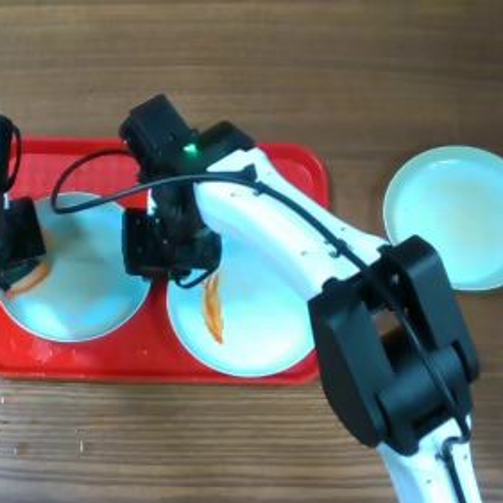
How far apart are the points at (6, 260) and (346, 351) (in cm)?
42.9
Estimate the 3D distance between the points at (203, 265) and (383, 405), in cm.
34.0
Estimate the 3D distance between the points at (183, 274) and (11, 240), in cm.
18.3
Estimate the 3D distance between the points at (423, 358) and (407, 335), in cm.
2.2
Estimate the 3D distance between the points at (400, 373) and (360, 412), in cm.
3.8
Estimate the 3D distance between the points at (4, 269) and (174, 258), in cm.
17.9
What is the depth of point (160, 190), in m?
0.70
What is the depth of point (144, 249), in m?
0.84
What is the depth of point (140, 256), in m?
0.84
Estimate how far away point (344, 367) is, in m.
0.54
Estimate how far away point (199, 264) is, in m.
0.85
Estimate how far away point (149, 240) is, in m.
0.85
